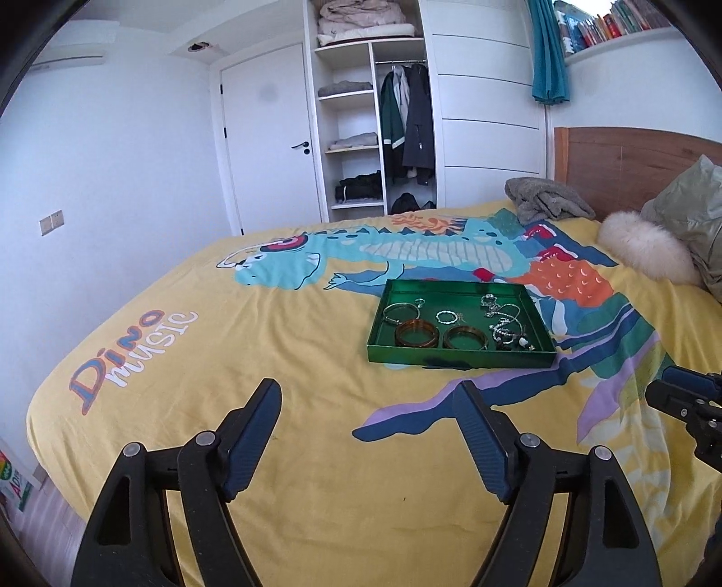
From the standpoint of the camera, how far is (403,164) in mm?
1497

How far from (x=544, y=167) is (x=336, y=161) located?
1.427m

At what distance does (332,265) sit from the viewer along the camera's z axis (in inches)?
30.00

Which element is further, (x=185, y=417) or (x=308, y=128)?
(x=308, y=128)

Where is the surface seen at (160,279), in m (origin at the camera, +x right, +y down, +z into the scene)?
(-0.838, -0.114, 0.897)

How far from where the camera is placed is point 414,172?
1668mm

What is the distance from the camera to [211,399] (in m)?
0.364

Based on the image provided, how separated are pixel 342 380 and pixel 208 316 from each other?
0.399 metres

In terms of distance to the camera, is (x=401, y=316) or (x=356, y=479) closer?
(x=356, y=479)

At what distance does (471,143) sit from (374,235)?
993 mm

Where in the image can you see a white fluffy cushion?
(645,250)

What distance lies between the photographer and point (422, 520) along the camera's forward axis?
214 millimetres

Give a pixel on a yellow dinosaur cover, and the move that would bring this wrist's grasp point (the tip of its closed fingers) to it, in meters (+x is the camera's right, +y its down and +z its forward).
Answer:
[270,325], offset (-0.190, 0.000, 0.396)

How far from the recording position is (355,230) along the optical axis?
103.9 centimetres

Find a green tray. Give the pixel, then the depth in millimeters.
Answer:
[460,355], 386 millimeters

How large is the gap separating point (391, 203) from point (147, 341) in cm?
164.4

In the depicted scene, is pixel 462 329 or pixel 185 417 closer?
pixel 185 417

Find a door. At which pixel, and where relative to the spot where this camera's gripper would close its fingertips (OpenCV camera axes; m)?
[270, 135], offset (-0.813, -1.487, 1.790)

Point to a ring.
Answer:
(419, 302)

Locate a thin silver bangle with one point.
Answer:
(399,311)

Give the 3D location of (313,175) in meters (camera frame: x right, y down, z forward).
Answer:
(-0.439, -1.089, 2.077)

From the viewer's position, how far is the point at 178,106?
54.79 inches

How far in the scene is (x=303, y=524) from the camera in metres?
0.218
